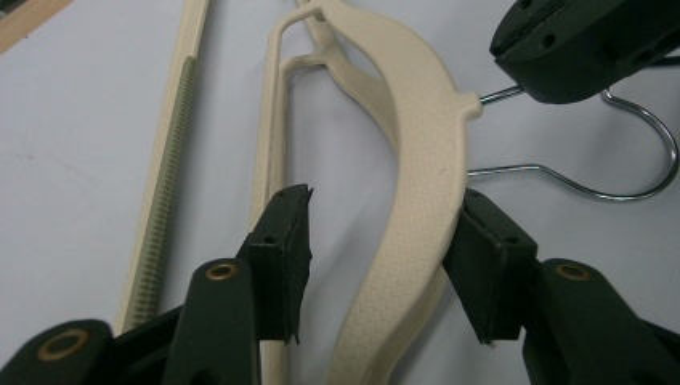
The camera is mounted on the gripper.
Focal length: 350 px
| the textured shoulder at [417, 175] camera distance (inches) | 3.8 |
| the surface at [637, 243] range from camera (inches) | 4.4 |
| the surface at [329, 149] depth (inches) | 5.8 |
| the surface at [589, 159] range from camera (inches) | 5.0 |
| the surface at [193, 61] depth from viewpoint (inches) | 7.2 |
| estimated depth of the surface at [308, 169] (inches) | 5.8 |
